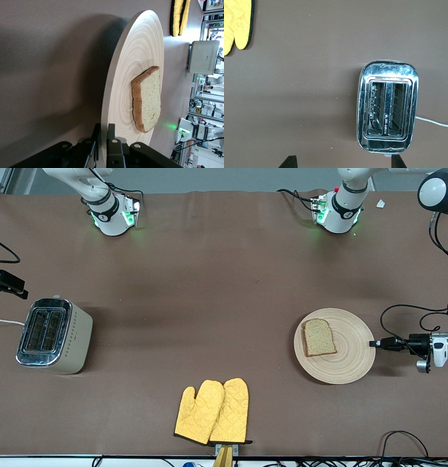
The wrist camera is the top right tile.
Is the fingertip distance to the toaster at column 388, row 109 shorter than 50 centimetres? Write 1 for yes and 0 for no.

1

